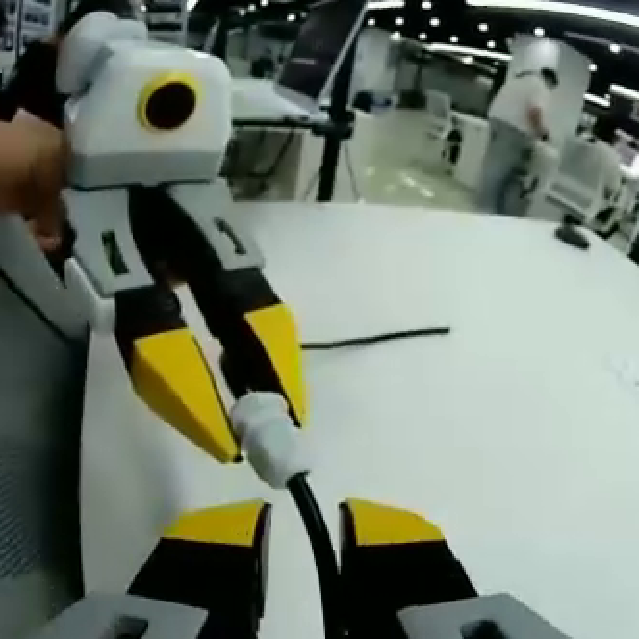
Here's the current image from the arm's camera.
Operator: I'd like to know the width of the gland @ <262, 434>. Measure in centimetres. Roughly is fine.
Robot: roughly 2 cm
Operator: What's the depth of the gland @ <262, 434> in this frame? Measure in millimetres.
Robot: Maybe 125 mm.
